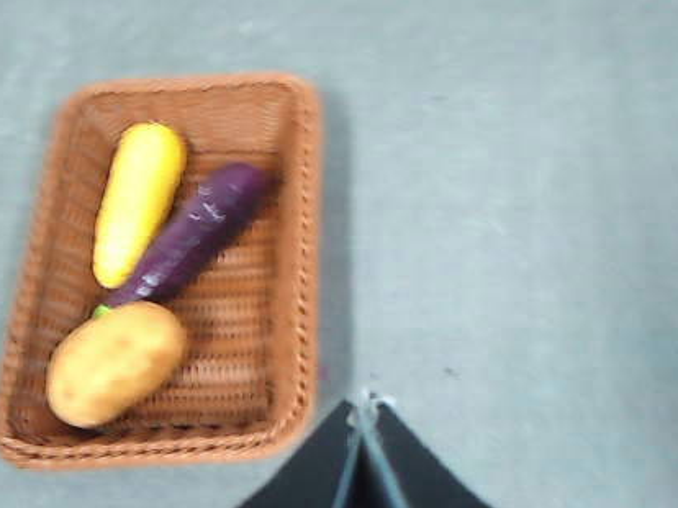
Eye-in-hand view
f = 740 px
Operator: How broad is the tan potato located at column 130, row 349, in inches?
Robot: approx. 2.2 in
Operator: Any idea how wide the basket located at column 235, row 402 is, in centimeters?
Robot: approx. 19.4 cm
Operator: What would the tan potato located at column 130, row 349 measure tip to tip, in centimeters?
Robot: approx. 8.7 cm
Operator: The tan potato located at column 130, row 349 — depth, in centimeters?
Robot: approx. 44.7 cm
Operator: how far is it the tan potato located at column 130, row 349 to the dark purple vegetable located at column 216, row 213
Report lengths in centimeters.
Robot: approx. 11.4 cm
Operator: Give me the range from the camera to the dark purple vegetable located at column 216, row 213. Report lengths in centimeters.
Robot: approx. 50.9 cm
